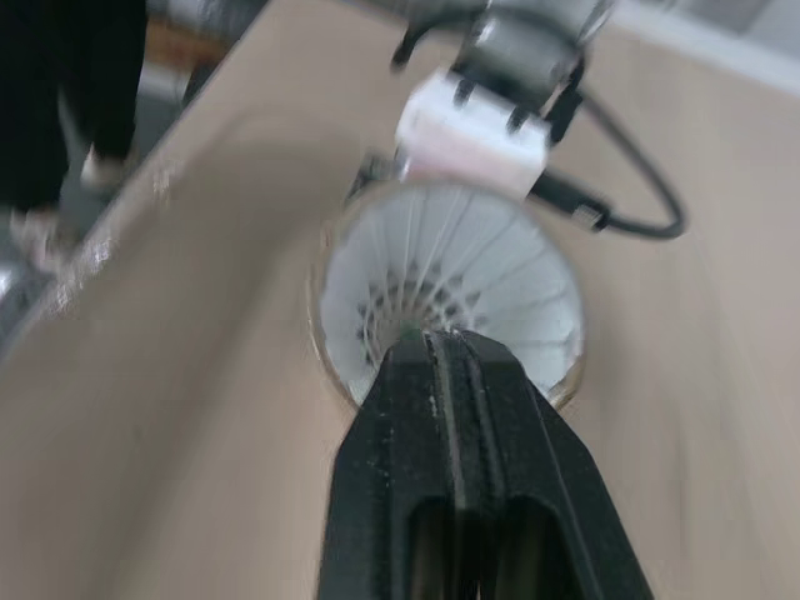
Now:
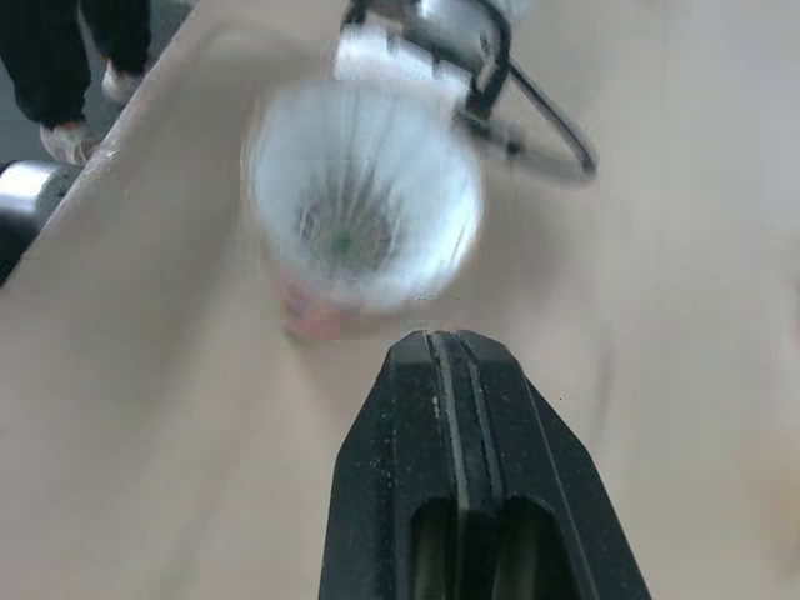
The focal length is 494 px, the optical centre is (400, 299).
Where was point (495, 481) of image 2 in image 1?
on the gripper
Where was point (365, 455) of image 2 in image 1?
on the gripper
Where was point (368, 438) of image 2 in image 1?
on the gripper
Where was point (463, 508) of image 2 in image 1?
on the gripper
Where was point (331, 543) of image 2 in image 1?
on the gripper
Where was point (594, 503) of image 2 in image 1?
on the gripper
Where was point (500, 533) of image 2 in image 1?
on the gripper
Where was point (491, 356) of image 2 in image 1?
on the gripper
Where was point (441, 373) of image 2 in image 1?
on the gripper
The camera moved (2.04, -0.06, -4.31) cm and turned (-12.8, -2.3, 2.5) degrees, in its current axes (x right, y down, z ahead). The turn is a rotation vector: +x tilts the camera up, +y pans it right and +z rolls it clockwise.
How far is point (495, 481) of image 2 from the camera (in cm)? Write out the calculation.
Match in image 1: it moves with the camera, so can't triangulate
Depth by eye ≈ 5.8 cm
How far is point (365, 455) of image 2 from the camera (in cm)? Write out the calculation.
Match in image 1: it moves with the camera, so can't triangulate
Depth by eye ≈ 6.3 cm
